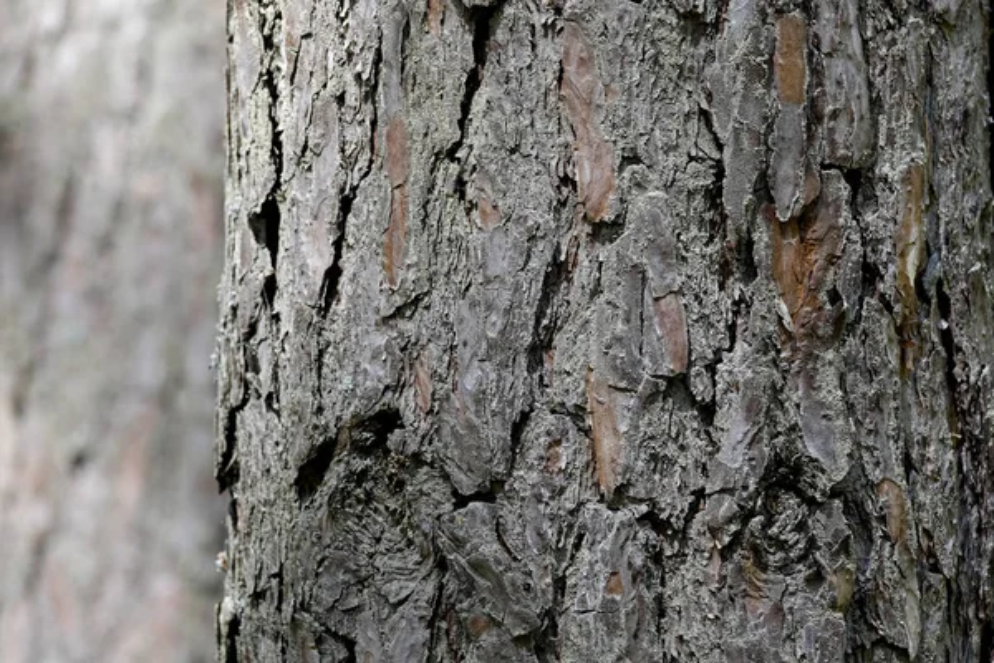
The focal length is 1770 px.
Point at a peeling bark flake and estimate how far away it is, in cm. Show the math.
Pixel: (587, 125)
Opposite edges: (572, 22), (600, 219)
Size in the image = √((600 - 572)² + (219 - 22)²) = 199 px
Actual size ≈ 9.0 cm
Distance from the camera = focal length · actual size / size in the image = 1770 · 9.0 / 199 = 80.1 cm
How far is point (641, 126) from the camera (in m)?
0.796
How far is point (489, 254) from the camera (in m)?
0.808
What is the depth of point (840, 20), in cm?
80.7
